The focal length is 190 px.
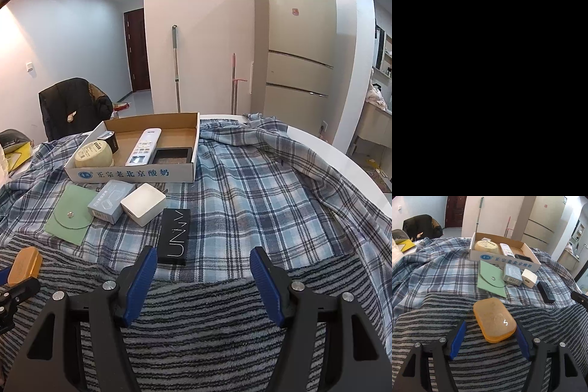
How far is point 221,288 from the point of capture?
5.89 inches

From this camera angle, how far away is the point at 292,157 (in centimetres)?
29.5

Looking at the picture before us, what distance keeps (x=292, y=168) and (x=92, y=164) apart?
354 millimetres

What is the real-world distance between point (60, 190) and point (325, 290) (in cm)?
43.7

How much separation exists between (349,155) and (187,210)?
239.5cm

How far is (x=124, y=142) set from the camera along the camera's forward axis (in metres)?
0.381

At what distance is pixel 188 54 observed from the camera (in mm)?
1277

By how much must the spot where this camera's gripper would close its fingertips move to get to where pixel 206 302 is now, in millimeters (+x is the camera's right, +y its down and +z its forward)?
(4, 52, 14)

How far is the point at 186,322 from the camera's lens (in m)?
0.129

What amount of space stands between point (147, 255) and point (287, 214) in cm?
20.6

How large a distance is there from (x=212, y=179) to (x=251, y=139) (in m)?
0.128

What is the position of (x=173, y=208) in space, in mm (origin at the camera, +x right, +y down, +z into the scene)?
(-28, 16, 229)

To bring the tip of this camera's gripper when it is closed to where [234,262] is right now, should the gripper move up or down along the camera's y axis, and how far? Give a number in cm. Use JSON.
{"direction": "down", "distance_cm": 3.4}

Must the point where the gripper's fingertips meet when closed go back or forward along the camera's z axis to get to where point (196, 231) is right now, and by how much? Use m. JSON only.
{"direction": "forward", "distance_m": 0.097}

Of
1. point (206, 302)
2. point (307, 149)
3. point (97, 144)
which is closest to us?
point (206, 302)

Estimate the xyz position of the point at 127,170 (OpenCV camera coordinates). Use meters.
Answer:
(-0.106, -0.040, 0.271)

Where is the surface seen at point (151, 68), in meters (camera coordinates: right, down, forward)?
(-0.419, -1.172, 1.377)

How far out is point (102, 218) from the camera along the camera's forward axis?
0.237 m

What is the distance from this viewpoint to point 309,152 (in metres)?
0.263

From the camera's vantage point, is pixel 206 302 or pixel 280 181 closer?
pixel 206 302

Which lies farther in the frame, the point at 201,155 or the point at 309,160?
the point at 201,155

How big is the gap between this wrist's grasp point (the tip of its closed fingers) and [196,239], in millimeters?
89

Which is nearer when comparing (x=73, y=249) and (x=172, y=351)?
(x=172, y=351)

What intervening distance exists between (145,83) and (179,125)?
4.266 m

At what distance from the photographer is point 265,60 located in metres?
0.959

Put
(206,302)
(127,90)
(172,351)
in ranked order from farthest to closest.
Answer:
(127,90) → (206,302) → (172,351)

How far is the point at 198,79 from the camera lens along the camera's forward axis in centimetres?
143.9
